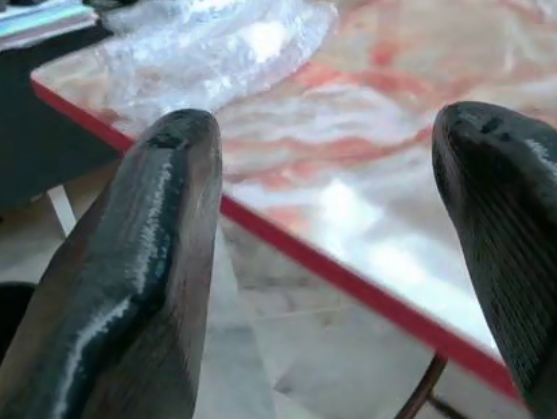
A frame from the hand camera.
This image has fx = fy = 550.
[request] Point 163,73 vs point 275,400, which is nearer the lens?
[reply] point 163,73
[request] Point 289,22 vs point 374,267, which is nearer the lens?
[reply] point 374,267
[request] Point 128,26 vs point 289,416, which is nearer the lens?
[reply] point 128,26
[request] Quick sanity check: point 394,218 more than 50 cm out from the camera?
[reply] No
